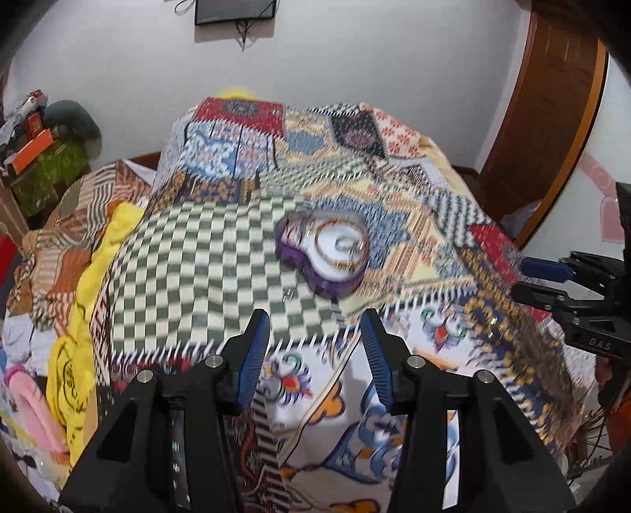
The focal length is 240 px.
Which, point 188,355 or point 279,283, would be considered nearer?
point 188,355

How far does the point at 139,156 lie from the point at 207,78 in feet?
2.180

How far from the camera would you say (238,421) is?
0.139m

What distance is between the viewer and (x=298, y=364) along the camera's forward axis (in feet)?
0.602

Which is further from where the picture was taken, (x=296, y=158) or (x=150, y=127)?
(x=150, y=127)

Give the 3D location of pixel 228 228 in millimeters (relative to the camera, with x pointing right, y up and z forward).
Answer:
(-99, 29, 262)

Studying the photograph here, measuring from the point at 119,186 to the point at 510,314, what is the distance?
41.81 inches

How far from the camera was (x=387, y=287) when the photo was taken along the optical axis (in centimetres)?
22.4

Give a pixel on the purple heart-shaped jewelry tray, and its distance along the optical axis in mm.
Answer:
(327, 284), 221 mm

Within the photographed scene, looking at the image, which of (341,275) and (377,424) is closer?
(377,424)

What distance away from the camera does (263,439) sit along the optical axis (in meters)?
0.133

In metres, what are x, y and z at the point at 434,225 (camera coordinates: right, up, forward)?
(0.159, 0.038, 0.298)

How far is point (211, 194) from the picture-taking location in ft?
1.053

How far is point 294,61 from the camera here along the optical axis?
3.311 ft

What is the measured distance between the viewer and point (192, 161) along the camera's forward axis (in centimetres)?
38.2

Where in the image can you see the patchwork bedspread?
(205, 253)

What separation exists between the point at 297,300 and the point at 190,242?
132 mm

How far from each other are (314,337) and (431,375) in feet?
0.487

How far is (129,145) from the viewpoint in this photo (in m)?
1.051
